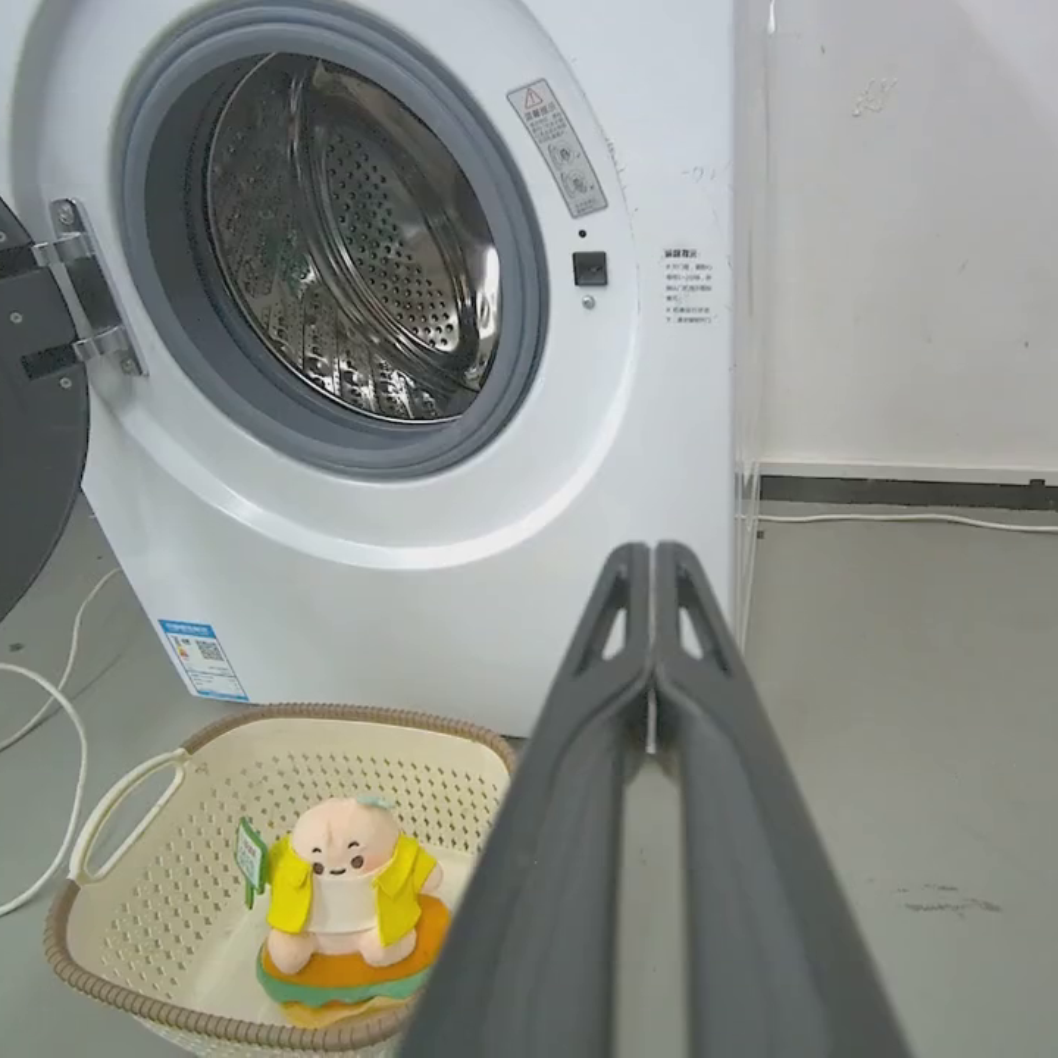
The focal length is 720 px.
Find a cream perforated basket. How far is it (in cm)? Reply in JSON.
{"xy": [152, 927], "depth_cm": 51.7}
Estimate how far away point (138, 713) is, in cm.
81.4
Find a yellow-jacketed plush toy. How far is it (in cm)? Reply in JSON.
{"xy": [354, 872], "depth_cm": 48.9}
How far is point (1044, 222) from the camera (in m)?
0.839
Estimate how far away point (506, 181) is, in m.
0.451
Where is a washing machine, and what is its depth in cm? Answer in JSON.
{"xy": [269, 266], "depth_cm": 65.7}
